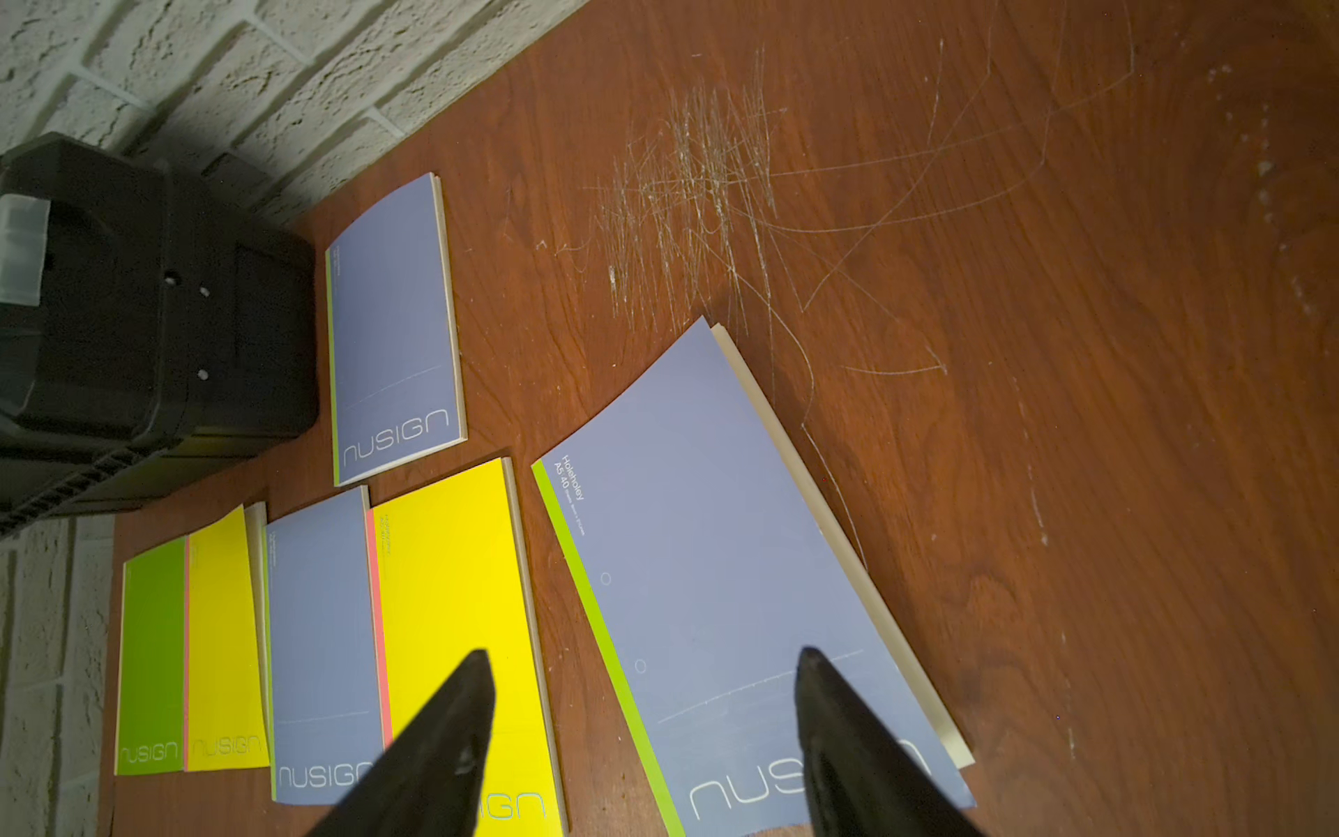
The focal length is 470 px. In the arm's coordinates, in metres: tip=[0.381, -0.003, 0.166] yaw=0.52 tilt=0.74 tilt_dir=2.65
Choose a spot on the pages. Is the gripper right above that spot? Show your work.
Pages: pixel (724, 550)
Where the gripper would land: (788, 568)
Offset right in the picture ≈ -0.033 m
Offset up in the picture ≈ 0.006 m
Picture right, in the arm's axes = (cos(yaw), sin(yaw)) = (cos(0.52), sin(0.52)) = (0.868, 0.497)
Picture up, in the arm's axes = (-sin(yaw), cos(yaw)) = (-0.497, 0.868)
Move = offset right · picture right + offset up · picture up = -0.033 · (0.868, 0.497) + 0.006 · (-0.497, 0.868) = (-0.032, -0.011) m
New position = tip + move = (0.381, -0.003) + (-0.032, -0.011) = (0.349, -0.014) m
Distance to move = √((-0.032)² + (-0.011)²) = 0.034 m
Lined up (within 0.02 m)? 0.034 ≥ 0.02, so no
